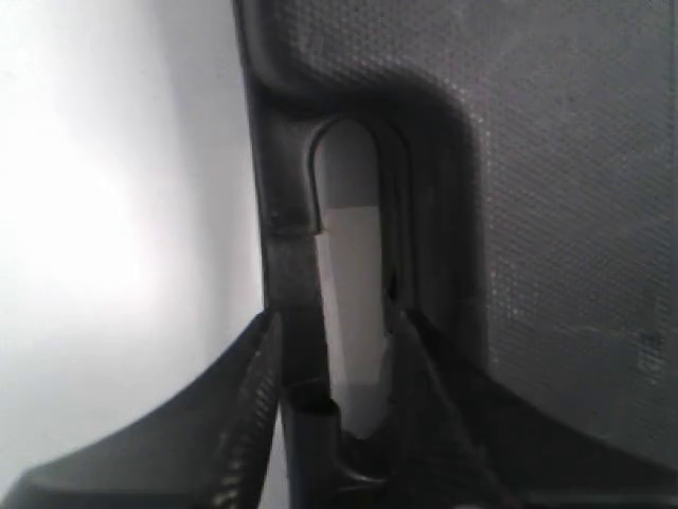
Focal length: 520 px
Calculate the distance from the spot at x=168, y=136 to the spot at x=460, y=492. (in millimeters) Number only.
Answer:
128
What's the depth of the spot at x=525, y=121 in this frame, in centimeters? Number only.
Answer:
12.0
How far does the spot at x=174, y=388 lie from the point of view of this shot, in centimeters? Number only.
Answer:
17.1
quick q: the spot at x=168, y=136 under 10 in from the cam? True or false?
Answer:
True
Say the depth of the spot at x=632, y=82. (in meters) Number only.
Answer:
0.125
